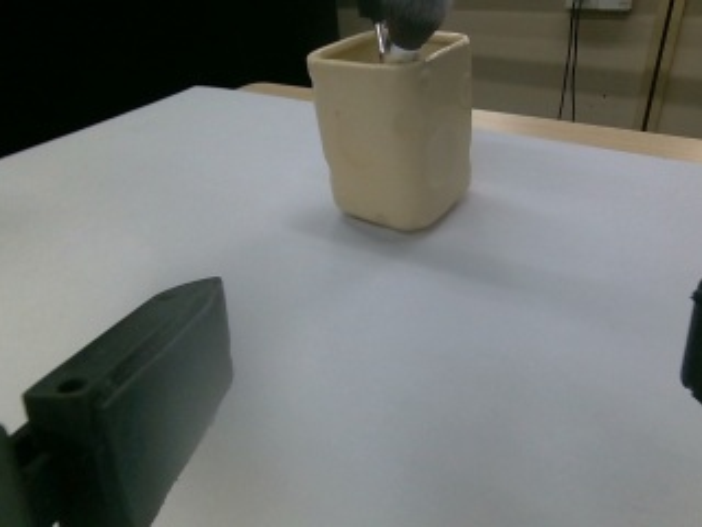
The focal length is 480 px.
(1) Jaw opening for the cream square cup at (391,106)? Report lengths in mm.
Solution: 97 mm
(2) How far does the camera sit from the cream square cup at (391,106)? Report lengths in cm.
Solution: 25.8 cm
